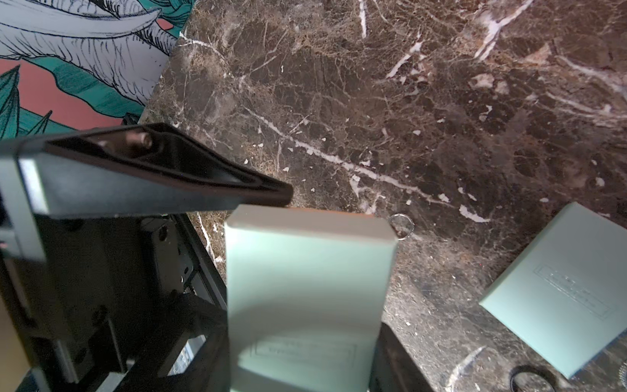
**Question:** What is the range offset of the table at x=448, y=95 behind the surface at x=490, y=287, in inches? Digits only.
**Answer:** 1.8

**Question:** How far do you reckon the table at x=448, y=95 is from the mint-green box at x=310, y=293, in inches? Digits only.
**Answer:** 8.7

**Question:** Figure out the depth difference between the surface at x=376, y=47 and the closer mint-green box at x=310, y=293
Measure in inches. Digits only.
**Answer:** 7.4

**Question:** At what distance from the camera does the surface at x=562, y=15 appear, in inches? Digits only.
**Answer:** 7.9

**Question:** Straight-line distance, the surface at x=562, y=15 to the surface at x=376, y=47, in inches? Digits only.
**Answer:** 5.4

